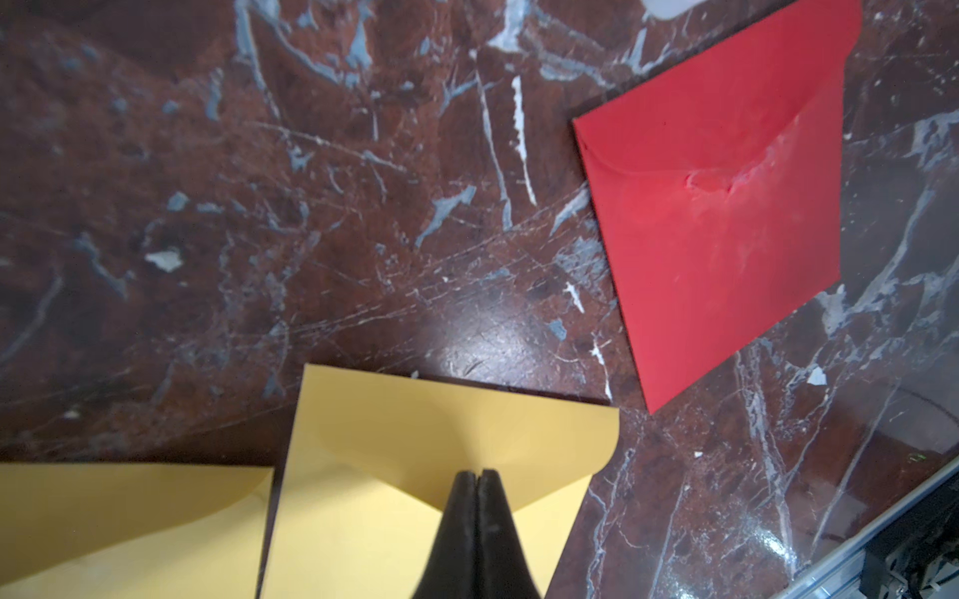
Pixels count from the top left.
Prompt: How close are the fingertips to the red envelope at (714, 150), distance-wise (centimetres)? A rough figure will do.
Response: ~12 cm

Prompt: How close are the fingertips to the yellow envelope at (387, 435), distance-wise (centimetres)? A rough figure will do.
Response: ~3 cm

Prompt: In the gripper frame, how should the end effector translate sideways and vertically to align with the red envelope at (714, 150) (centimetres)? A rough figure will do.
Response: right: 8 cm and up: 8 cm

